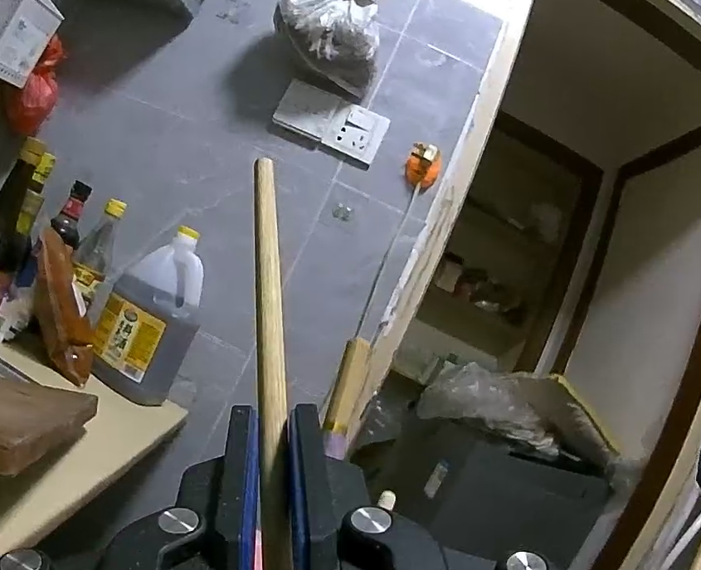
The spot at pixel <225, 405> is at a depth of 0.746 m.
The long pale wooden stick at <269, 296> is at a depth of 0.150 m.
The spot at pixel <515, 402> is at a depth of 1.302 m.
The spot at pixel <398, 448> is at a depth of 1.539 m.
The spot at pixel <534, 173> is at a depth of 2.173 m.
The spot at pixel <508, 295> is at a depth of 2.135 m.
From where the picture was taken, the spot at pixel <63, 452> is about 0.397 m away.
